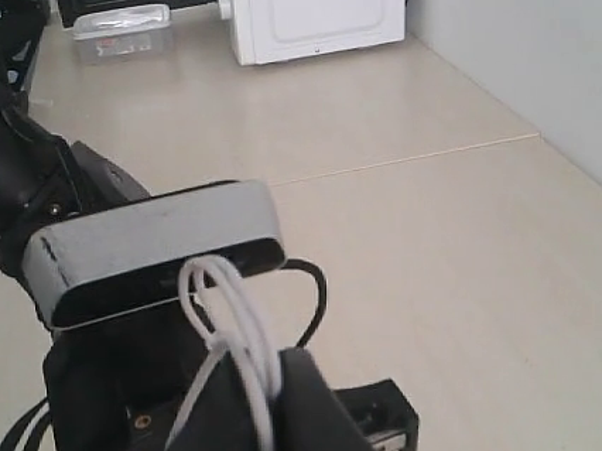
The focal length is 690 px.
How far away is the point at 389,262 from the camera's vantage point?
0.73m

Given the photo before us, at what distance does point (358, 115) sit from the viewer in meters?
1.01

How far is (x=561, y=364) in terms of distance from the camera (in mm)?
599

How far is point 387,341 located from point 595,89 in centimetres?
38.9

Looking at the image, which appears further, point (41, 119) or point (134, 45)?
point (134, 45)

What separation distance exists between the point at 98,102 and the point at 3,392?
0.63 m

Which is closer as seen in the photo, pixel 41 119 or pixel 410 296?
pixel 410 296

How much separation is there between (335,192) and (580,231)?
0.27m

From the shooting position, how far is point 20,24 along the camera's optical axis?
4.927ft

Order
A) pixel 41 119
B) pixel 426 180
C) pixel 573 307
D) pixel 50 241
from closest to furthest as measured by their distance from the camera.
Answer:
1. pixel 50 241
2. pixel 573 307
3. pixel 426 180
4. pixel 41 119

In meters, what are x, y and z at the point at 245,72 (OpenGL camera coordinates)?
(-0.096, 0.262, -1.184)

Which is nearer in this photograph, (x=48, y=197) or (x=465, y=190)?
(x=48, y=197)

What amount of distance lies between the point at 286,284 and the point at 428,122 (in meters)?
0.39

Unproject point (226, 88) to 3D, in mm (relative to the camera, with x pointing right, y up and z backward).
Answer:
(-122, 225, -1133)

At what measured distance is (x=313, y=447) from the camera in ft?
0.28

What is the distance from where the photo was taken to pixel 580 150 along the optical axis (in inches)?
33.26

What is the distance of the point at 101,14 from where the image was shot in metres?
1.34

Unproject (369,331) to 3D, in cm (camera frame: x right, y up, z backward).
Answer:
(6.2, -9.7, -64.6)

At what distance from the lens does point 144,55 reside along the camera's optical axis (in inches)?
51.12

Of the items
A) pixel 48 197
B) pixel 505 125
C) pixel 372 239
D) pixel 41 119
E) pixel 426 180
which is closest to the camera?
pixel 48 197

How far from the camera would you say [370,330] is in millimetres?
648

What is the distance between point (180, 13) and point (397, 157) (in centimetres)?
79.8

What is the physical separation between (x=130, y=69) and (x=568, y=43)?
74.9cm
